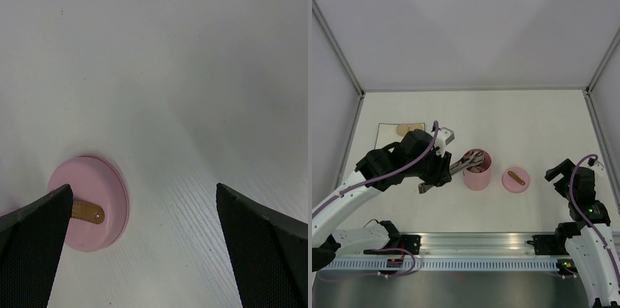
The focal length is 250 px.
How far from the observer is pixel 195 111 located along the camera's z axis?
227 mm

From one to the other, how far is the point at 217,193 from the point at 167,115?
0.365 feet

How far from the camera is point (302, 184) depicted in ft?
0.627

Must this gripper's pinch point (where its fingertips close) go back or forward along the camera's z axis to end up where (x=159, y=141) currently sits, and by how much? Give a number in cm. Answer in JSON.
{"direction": "forward", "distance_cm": 9.6}

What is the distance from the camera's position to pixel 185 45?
0.750 ft

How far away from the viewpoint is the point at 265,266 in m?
0.089

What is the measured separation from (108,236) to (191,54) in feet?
0.637

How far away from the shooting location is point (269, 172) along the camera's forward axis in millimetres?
201

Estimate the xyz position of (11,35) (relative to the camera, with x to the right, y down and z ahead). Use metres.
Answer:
(-0.202, -0.168, 0.345)

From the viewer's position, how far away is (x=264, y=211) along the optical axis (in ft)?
0.331

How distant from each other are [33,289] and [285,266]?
9.1cm

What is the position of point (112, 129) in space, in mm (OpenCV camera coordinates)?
(-44, -26, 270)

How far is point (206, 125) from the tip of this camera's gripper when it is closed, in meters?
0.102

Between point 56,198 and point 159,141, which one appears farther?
point 159,141

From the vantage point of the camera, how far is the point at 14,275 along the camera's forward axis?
0.082 metres

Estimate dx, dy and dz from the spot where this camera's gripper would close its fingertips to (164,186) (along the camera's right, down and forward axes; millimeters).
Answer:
(17, 10, 95)

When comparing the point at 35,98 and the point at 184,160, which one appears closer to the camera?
the point at 184,160

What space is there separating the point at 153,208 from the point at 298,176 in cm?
13.0

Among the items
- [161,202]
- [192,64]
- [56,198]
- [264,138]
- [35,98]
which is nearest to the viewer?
[56,198]

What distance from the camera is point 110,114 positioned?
10.66 inches

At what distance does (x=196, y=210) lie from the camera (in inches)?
9.08

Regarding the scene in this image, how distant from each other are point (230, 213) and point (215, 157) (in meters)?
0.100

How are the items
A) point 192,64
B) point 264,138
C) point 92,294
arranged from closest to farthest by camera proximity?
point 264,138 → point 192,64 → point 92,294

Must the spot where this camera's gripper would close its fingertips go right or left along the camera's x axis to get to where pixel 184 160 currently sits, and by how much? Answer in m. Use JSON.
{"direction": "right", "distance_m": 0.035}

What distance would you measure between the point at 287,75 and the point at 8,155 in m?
0.363

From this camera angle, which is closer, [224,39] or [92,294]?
[224,39]

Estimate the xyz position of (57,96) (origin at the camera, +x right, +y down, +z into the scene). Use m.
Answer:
(-0.120, -0.071, 0.307)
